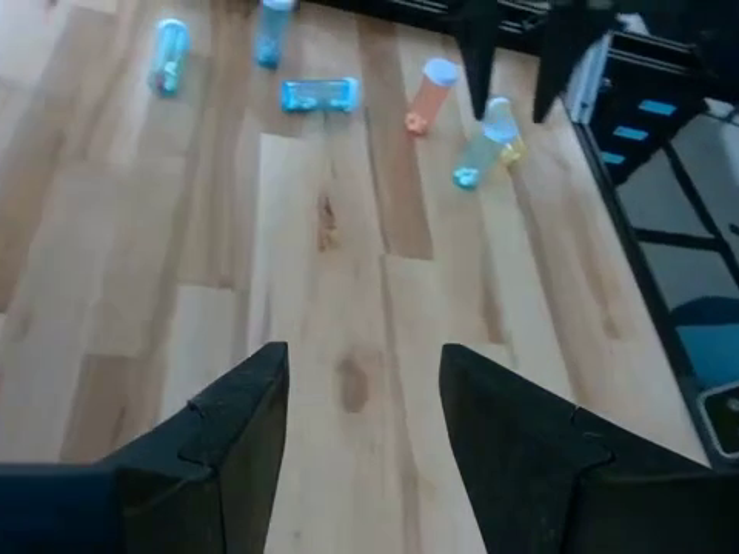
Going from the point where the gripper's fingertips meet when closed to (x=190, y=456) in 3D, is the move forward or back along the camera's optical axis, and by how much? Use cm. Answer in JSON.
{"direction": "back", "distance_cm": 5.2}

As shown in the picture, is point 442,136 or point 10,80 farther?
point 442,136

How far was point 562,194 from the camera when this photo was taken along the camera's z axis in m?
0.46

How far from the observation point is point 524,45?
22.49 inches

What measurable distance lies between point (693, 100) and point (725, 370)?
0.41m

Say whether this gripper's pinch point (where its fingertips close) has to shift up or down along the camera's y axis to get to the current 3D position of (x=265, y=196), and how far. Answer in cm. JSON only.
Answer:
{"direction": "up", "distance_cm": 7.8}

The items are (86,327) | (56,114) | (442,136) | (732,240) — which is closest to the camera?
(86,327)

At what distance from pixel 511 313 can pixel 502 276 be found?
0.03 meters

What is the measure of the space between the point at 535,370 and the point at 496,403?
11.25 inches

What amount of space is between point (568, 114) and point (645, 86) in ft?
0.54

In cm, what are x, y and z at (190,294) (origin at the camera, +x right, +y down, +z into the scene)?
(-10.9, 1.1, 29.3)

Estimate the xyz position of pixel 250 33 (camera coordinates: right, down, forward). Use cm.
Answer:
(-10.9, -22.1, 44.4)

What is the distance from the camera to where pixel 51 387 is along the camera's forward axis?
0.24 m

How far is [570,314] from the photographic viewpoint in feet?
1.27

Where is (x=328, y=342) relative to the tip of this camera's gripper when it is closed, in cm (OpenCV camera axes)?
(-2.7, 2.0, 19.8)

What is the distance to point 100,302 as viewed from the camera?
10.74 inches

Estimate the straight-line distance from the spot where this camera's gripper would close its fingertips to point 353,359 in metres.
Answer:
0.20

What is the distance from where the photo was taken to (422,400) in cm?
30.8

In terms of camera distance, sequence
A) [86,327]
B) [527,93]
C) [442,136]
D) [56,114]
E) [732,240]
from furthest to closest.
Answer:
[732,240] > [527,93] > [442,136] > [56,114] > [86,327]

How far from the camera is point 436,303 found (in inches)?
13.81

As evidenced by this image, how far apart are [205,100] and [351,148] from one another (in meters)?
0.12

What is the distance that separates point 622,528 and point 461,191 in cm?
38.2

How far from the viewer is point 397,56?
49.8 centimetres

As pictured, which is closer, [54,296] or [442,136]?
[54,296]

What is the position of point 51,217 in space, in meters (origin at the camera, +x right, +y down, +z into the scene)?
(-0.195, -0.036, 0.289)

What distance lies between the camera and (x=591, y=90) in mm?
534
